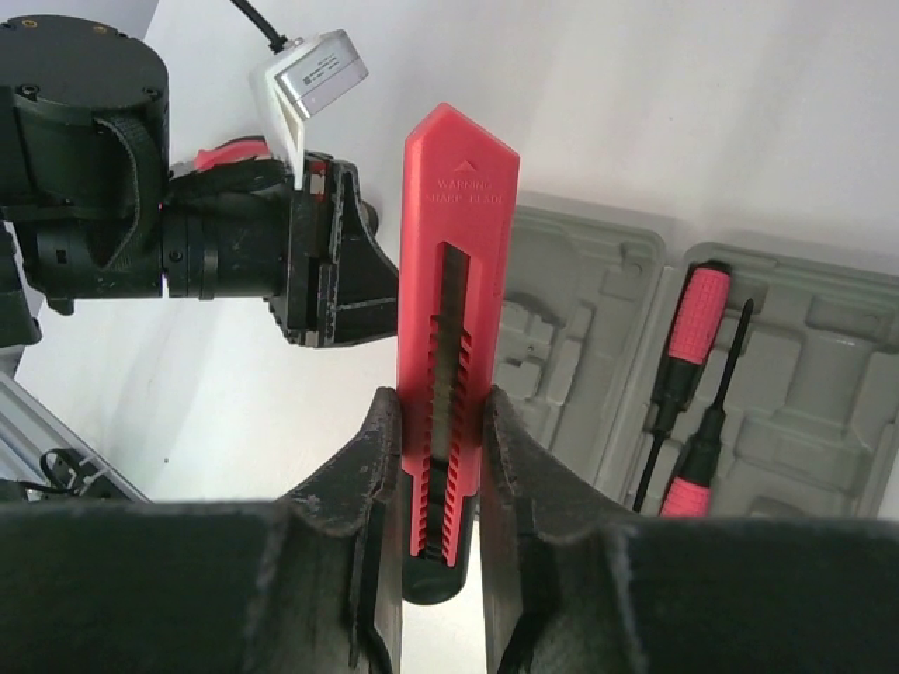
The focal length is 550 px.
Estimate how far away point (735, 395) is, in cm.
29.9
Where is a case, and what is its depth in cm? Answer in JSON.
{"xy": [809, 441], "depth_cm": 28.5}
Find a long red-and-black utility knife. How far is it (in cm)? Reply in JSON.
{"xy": [460, 174], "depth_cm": 10.7}
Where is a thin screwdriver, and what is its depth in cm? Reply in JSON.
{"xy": [688, 499], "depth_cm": 29.6}
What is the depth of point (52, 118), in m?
0.19
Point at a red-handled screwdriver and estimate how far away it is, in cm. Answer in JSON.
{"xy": [700, 309], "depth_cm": 30.6}
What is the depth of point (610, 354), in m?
0.34
